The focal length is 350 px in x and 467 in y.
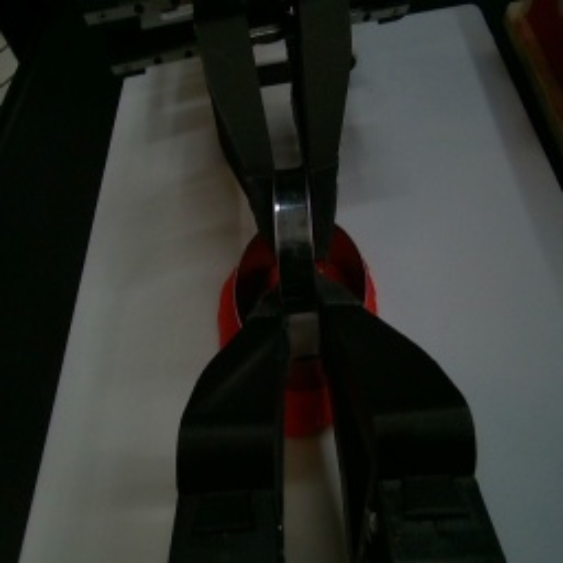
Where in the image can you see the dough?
[352,286]

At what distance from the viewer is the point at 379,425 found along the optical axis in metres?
0.071

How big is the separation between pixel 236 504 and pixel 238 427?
0.011 m

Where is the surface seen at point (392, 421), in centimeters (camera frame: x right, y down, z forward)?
(2.4, 2.2, 7.2)

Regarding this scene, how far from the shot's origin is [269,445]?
71 mm

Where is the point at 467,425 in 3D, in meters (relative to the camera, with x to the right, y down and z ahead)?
(0.039, 0.022, 0.071)

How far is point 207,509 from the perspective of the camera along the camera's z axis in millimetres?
69

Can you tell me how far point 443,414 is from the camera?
0.072 meters

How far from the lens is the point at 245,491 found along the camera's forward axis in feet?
0.231

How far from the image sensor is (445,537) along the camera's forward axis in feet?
0.207

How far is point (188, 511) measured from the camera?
68mm

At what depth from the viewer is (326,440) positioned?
0.465 ft
